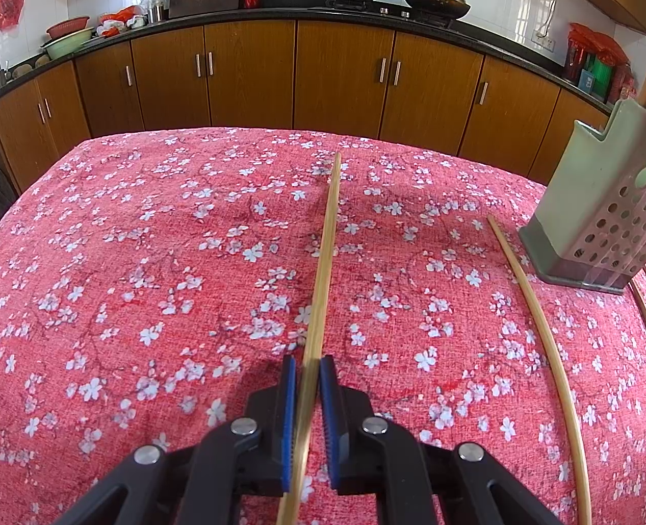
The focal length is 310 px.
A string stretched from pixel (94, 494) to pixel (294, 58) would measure 1320 mm.
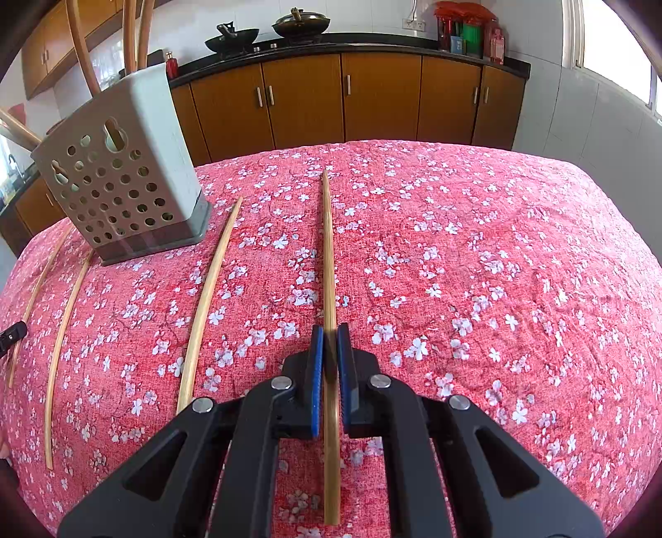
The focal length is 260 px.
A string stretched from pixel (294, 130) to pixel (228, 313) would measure 1262 mm.
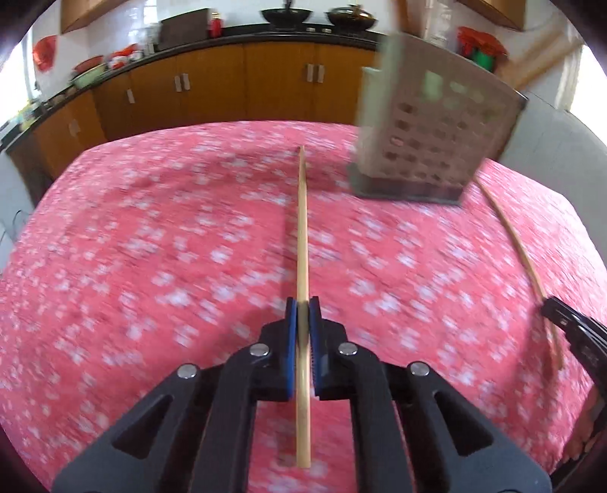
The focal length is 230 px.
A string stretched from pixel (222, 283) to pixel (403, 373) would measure 110 mm.
